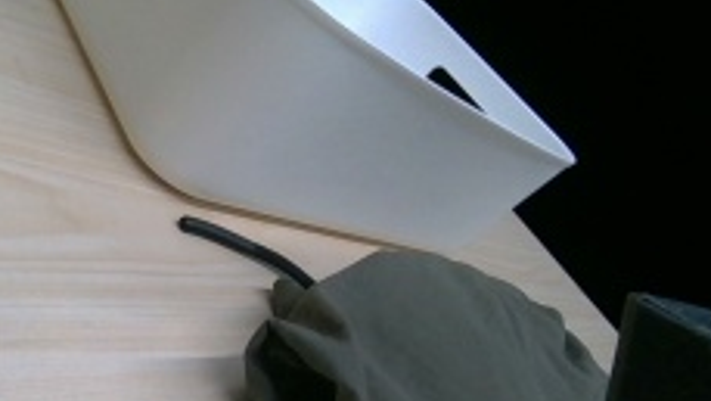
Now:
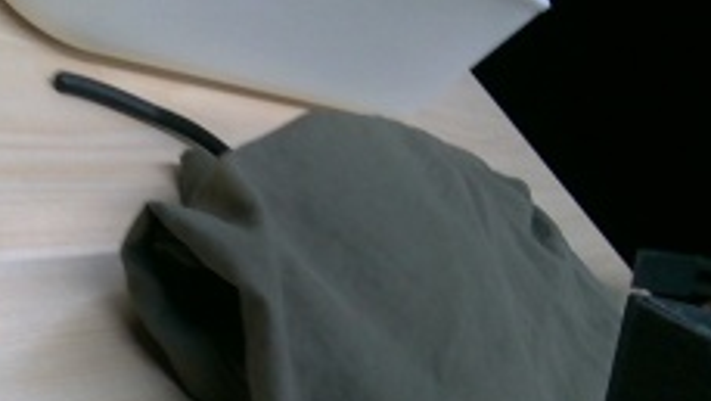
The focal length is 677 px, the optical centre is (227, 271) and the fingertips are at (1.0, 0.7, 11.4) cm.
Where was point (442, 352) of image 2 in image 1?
out of view
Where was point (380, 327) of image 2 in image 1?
out of view
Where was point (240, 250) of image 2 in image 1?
[336, 356]
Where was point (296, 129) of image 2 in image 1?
[368, 263]
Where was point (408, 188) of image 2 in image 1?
[457, 313]
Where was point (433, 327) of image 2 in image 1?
out of view
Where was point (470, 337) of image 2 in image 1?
out of view
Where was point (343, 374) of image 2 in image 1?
out of view
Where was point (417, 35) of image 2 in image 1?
[461, 186]
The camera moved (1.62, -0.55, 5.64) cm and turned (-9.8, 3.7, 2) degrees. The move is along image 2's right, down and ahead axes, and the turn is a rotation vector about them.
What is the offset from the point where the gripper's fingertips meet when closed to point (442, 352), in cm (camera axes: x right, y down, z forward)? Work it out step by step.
In image 1: out of view, so can't triangulate
Depth ≈ 17.6 cm
Right of the camera = (x - centre x) · depth / focal length = (442 - 227) · 17.6 / 677 = 5.6 cm
Down from the camera = (y - centre y) · depth / focal length = (352 - 271) · 17.6 / 677 = 2.1 cm
Offset = (right, down, depth) - fingertips = (5.6, 2.1, 17.6) - (1.0, 0.7, 11.4) = (4.6, 1.4, 6.2) cm
Would the fingertips close on that exact spot? no
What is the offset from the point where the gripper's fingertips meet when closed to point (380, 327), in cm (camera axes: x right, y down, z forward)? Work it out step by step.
In image 1: out of view, so can't triangulate
Depth ≈ 16.9 cm
Right of the camera = (x - centre x) · depth / focal length = (380 - 227) · 16.9 / 677 = 3.8 cm
Down from the camera = (y - centre y) · depth / focal length = (327 - 271) · 16.9 / 677 = 1.4 cm
Offset = (right, down, depth) - fingertips = (3.8, 1.4, 16.9) - (1.0, 0.7, 11.4) = (2.8, 0.7, 5.5) cm
Would the fingertips close on that exact spot? no
